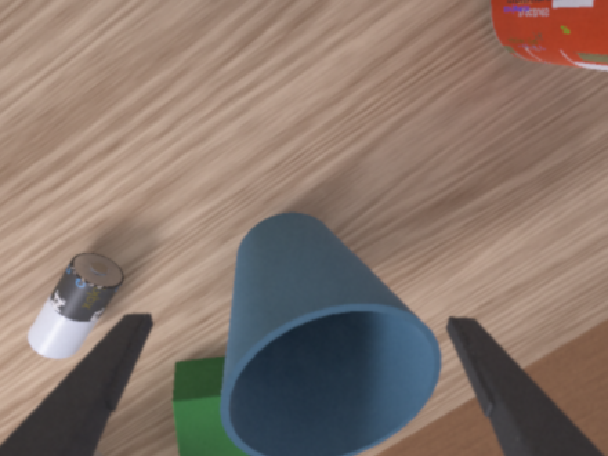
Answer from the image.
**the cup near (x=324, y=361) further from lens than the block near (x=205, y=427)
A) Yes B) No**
B)

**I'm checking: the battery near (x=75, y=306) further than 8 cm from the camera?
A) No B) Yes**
B)

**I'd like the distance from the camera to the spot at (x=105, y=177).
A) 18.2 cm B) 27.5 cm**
A)

